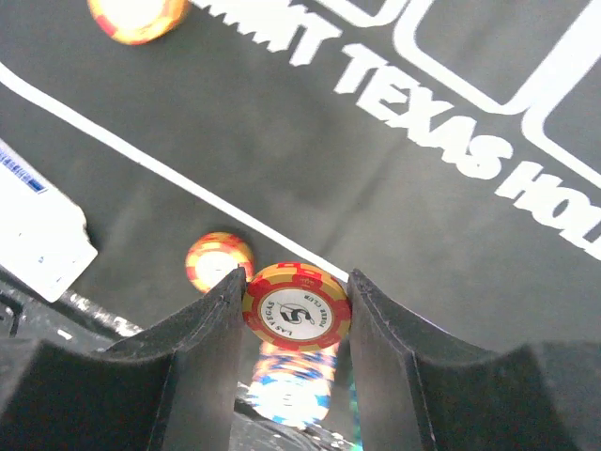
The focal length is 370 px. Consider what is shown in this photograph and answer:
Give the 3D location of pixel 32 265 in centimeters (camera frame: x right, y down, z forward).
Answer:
(-18.2, 2.5, 24.7)

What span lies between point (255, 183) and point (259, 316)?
101mm

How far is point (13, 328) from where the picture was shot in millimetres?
303

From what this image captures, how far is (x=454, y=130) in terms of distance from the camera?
0.19 metres

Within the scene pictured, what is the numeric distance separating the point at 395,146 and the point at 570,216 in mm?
105

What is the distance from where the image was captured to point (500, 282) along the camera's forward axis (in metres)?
0.22

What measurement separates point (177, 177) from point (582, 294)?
25.6 centimetres

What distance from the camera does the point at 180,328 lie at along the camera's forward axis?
0.09 metres

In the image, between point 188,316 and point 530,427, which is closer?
point 530,427

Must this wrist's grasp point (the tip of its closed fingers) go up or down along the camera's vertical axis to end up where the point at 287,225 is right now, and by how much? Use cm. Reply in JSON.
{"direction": "up", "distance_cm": 2.2}

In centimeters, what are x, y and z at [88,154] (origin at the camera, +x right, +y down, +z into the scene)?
(-13.1, -4.6, 22.6)

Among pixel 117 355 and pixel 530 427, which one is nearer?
pixel 530 427

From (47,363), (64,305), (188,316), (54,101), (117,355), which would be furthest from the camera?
(64,305)

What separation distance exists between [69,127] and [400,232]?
8.22 inches

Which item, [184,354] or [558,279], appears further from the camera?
[558,279]

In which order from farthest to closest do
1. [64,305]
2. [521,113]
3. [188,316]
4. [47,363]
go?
[64,305], [521,113], [188,316], [47,363]

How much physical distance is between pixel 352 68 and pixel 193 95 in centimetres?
8.7

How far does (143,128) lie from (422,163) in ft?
0.53

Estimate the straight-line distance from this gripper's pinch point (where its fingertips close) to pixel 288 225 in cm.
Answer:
8.2

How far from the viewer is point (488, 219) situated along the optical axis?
0.21 m

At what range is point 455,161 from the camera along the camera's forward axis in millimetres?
197

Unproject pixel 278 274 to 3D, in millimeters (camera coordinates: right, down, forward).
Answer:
(-8, 16, 128)

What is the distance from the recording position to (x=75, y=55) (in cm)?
20.2

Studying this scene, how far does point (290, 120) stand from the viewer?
0.20 m

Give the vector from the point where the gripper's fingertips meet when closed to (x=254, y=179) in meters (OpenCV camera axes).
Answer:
(-0.026, -0.049, 0.069)

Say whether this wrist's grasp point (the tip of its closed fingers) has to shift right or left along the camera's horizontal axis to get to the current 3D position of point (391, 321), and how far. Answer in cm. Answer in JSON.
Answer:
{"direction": "right", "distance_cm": 2.4}

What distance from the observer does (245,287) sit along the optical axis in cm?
13.6
